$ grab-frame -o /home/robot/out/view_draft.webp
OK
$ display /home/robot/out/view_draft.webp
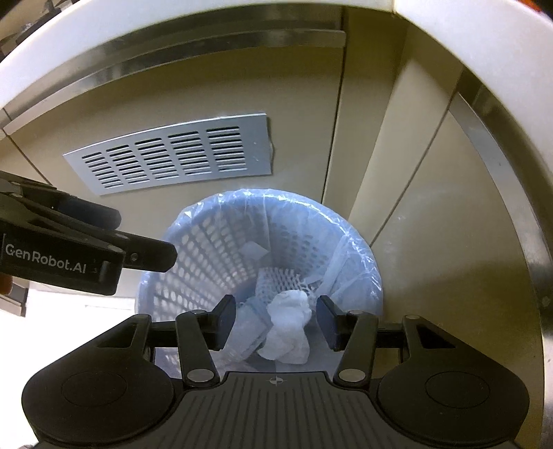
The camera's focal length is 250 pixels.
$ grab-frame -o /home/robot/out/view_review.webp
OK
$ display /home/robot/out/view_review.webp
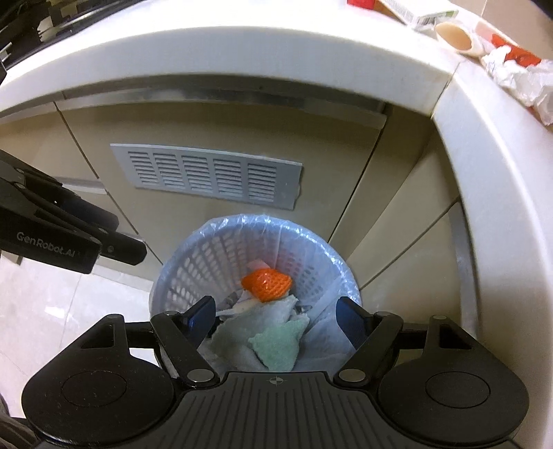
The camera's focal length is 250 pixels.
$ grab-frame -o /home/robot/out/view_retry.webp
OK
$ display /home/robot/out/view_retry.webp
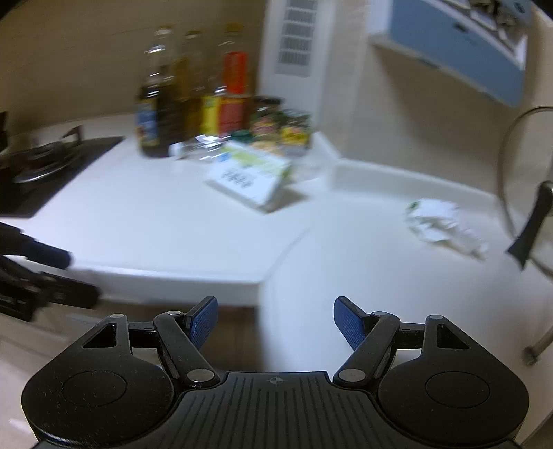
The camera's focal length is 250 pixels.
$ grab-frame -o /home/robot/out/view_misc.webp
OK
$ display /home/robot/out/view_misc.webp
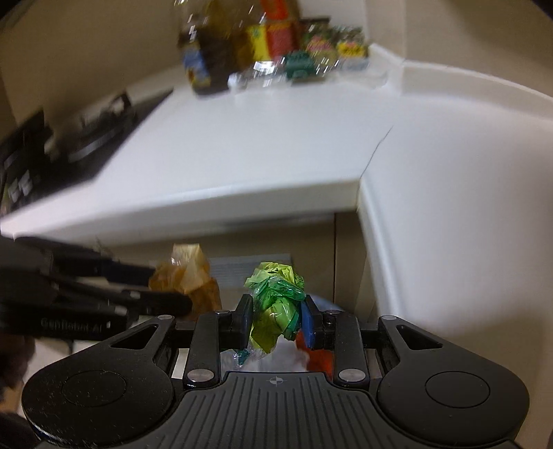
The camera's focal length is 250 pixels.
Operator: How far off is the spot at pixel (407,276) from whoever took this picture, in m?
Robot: 0.148 m.
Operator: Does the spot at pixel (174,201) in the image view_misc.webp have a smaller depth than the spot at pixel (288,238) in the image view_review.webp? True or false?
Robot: True.
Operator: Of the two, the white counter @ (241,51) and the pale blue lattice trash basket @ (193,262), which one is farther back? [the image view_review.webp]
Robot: The pale blue lattice trash basket.
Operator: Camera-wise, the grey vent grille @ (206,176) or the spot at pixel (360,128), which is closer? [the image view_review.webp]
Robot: The spot at pixel (360,128).
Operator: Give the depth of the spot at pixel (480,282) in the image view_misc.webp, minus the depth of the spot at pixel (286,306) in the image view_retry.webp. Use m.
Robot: -0.093 m.
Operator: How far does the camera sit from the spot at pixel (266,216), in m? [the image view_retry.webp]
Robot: 0.343 m.
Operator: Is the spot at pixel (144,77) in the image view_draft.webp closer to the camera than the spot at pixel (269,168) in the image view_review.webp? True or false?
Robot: True.
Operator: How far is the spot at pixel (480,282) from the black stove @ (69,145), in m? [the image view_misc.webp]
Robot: 0.877 m.
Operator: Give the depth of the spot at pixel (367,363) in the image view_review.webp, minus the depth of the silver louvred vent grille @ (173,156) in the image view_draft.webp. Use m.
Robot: -0.173 m.
